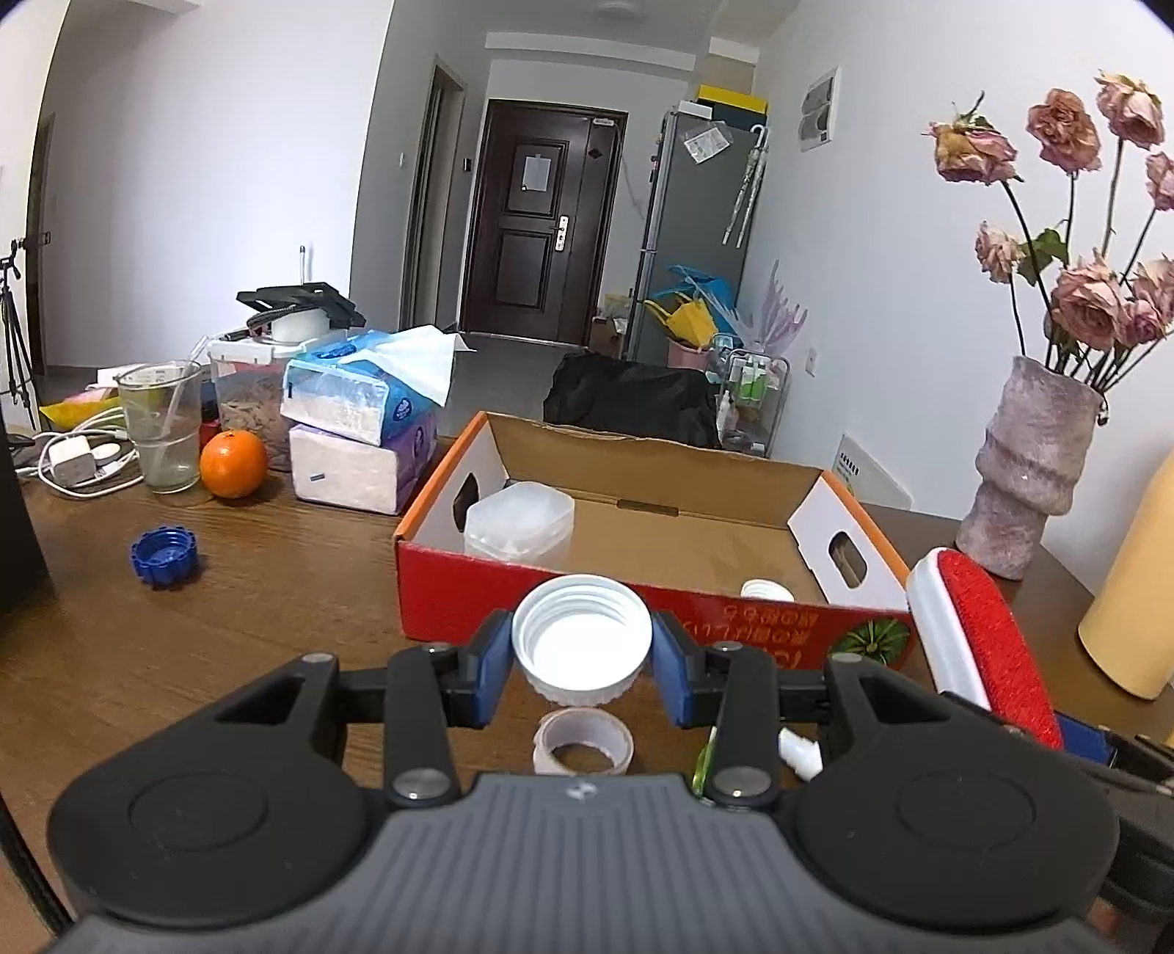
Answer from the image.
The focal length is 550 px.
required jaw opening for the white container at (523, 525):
0.062 m
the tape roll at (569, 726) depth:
0.253 m
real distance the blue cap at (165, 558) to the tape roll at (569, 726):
0.312 m
